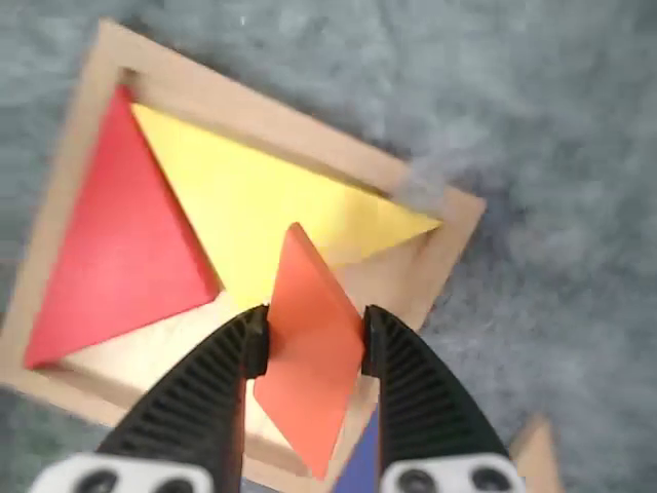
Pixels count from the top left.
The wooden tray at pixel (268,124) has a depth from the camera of 13.6 cm.
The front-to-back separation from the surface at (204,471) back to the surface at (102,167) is 6.6 cm.
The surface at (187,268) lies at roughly 14.4 cm from the camera.
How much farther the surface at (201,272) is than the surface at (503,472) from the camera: 7.1 cm.
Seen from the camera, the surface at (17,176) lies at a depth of 15.0 cm.
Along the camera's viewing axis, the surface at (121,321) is 15.0 cm out.
